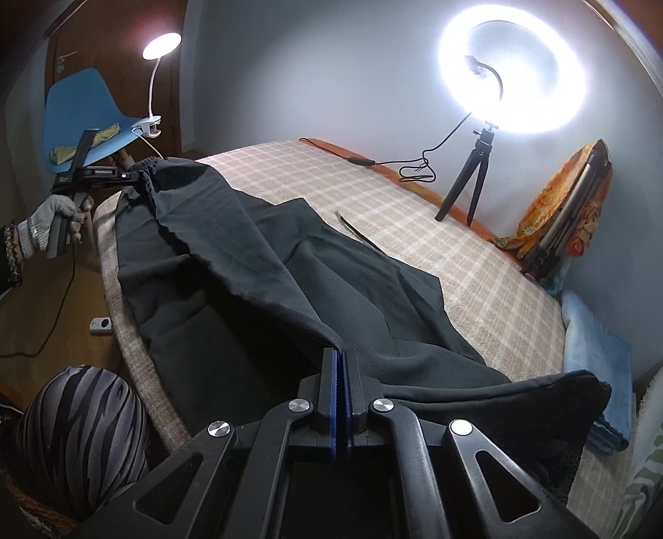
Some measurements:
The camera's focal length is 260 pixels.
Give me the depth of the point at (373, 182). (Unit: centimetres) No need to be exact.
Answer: 50 cm
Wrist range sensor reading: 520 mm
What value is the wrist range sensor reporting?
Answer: 520 mm
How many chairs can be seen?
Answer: One chair
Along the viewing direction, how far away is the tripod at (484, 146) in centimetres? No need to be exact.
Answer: 35 cm
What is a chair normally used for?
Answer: Sitting on
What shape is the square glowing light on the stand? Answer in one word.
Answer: Round
